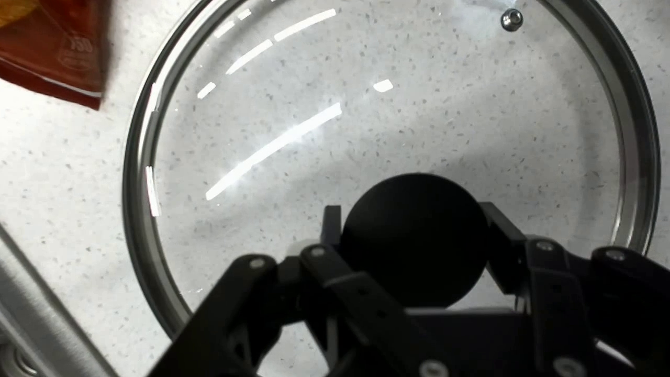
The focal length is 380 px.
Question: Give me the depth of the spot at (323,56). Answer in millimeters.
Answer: Approximately 218 mm.

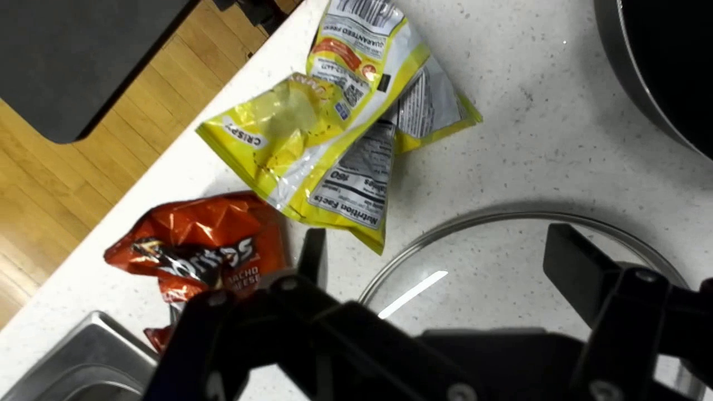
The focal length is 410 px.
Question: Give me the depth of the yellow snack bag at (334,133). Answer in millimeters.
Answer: Approximately 227 mm.

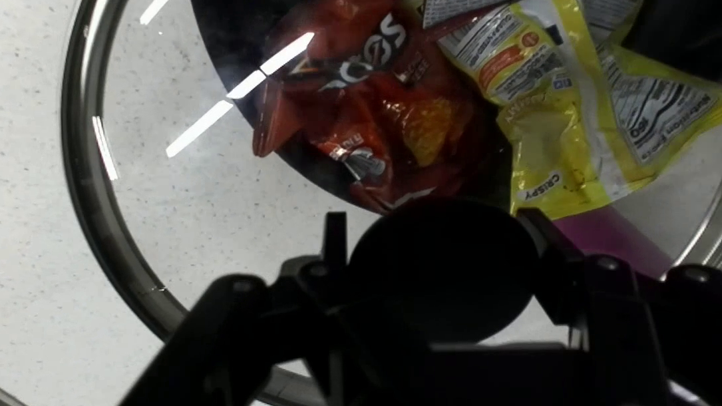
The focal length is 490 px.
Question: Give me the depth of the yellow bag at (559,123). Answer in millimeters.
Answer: Approximately 255 mm.

